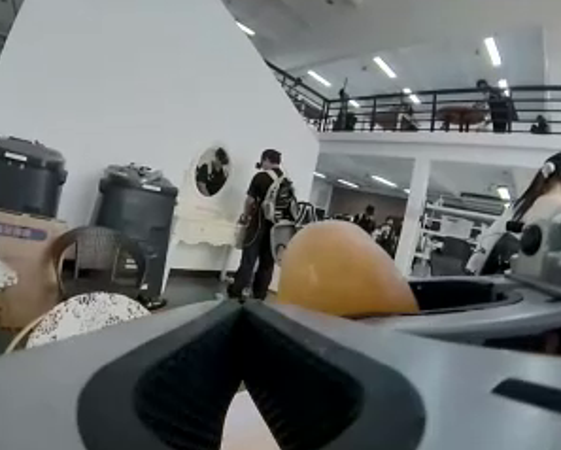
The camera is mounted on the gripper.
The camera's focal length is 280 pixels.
(1) Distance of the spot at pixel (356, 191) from the lens? Tell me briefly.
Solution: About 849 cm.
(2) Assess if the spot at pixel (476, 188) is at a larger distance from the camera than the spot at pixel (131, 116). (Y/N)
Solution: Y.
(3) Please tell me the depth of the spot at pixel (306, 137) as seen from the camera. Tell me briefly.
Solution: 384 cm, roughly.
(4) How far does the camera sit from the spot at pixel (271, 4)? Tell me briefly.
Solution: I'd estimate 555 cm.
